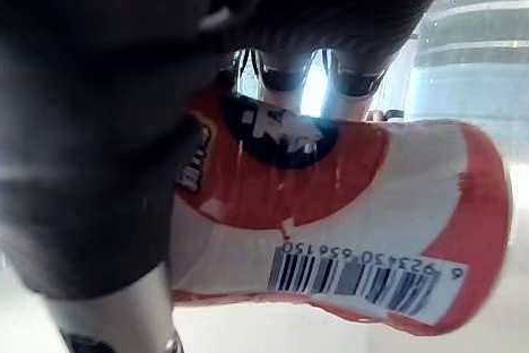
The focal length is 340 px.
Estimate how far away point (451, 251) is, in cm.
8.6
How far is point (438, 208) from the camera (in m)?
0.09
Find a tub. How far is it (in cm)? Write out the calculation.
Location: (353, 231)
Edge pixels: (329, 312), (354, 122)
Apparent size = sqrt((354 - 329)^2 + (312 - 122)^2) = 192 px
Actual size: about 5.4 cm
Distance from the camera = focal length * actual size / apparent size = 340 * 5.4 / 192 = 9.6 cm
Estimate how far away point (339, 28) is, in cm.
7.3
